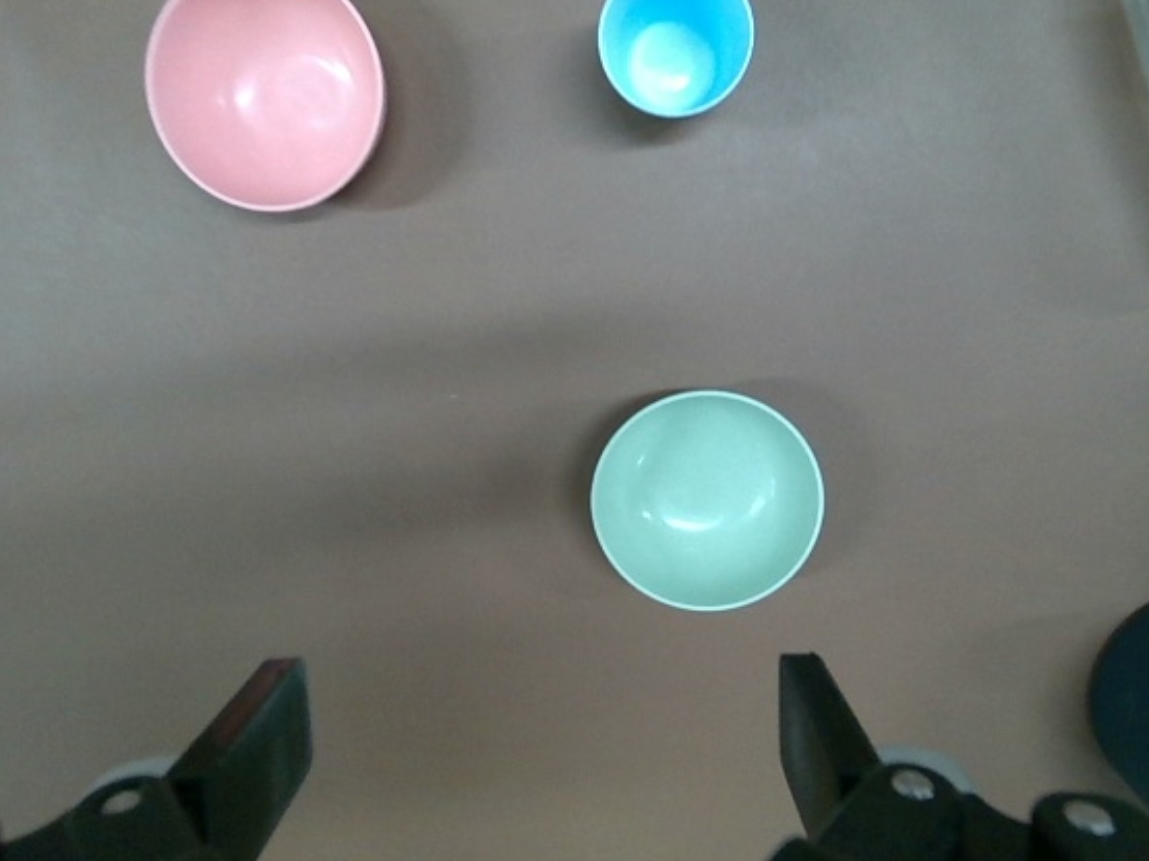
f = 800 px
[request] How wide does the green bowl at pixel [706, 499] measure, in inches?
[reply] 5.5
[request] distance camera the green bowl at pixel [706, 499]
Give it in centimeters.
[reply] 51.7
